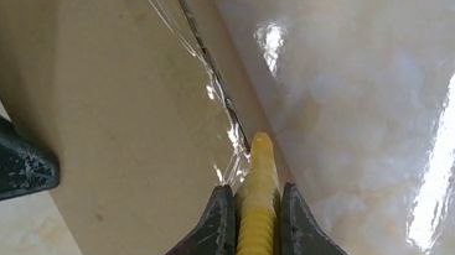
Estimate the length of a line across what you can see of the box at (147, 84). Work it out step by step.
Real size ≈ 9.6 cm
Endpoints: (36, 143), (231, 40)
Size in the image = √((231 - 36)² + (143 - 40)²) = 221 px
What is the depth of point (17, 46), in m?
0.198
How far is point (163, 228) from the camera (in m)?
0.208
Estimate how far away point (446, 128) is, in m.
0.233
